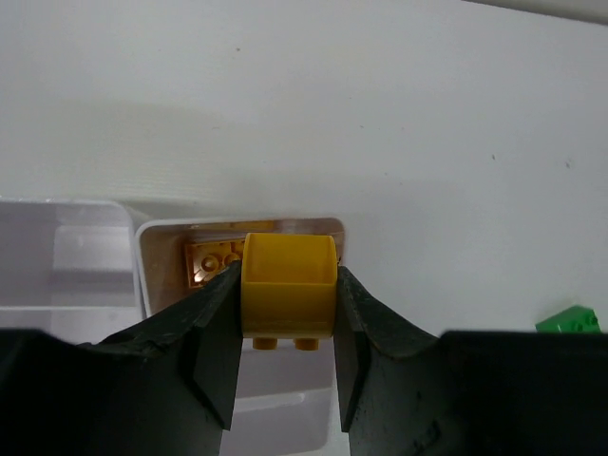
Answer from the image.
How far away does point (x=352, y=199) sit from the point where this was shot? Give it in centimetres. About 31.7 centimetres.
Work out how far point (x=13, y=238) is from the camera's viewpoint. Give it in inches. About 8.9 inches.
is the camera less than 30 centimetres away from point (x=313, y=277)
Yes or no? Yes.
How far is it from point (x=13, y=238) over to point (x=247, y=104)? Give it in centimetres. About 18.8 centimetres.
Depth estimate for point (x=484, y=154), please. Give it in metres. About 0.341 metres.
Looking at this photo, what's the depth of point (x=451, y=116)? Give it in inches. About 13.3 inches.
